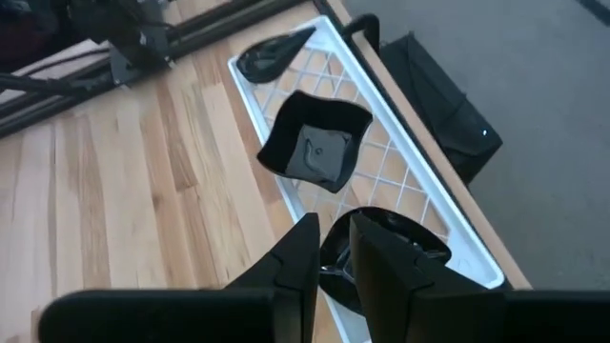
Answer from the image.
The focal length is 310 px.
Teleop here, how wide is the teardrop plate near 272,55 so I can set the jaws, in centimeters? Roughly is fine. 4
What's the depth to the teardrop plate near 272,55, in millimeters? 364
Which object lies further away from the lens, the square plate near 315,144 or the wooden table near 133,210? wooden table
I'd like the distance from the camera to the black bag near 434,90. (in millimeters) 935
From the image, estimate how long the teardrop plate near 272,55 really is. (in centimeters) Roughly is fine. 9
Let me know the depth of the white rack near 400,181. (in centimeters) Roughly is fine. 31
